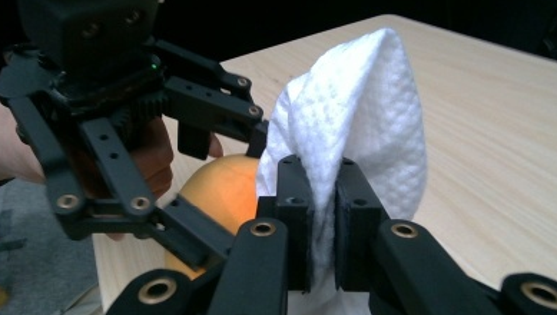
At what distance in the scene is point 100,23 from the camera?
0.399 ft

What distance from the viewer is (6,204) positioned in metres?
1.273

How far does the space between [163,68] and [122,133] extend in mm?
43

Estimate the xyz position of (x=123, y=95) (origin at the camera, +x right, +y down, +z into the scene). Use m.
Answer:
(-0.069, -0.028, 0.139)

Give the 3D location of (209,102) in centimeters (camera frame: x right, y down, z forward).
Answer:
(-3.4, -2.7, 15.3)

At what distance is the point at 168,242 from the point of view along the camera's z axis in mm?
111

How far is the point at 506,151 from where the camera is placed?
0.296 metres

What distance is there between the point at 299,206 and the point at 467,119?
1.113ft

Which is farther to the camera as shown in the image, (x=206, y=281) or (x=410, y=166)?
(x=410, y=166)

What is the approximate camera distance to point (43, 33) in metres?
0.114

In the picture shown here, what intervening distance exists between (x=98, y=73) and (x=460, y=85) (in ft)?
1.354

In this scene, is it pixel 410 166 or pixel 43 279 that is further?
pixel 43 279

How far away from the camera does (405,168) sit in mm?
106

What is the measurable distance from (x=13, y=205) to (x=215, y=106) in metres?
1.540

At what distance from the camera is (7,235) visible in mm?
1146

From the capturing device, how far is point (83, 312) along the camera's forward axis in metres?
0.316

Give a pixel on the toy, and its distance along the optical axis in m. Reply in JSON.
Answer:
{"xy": [224, 189], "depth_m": 0.122}

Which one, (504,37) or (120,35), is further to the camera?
(504,37)
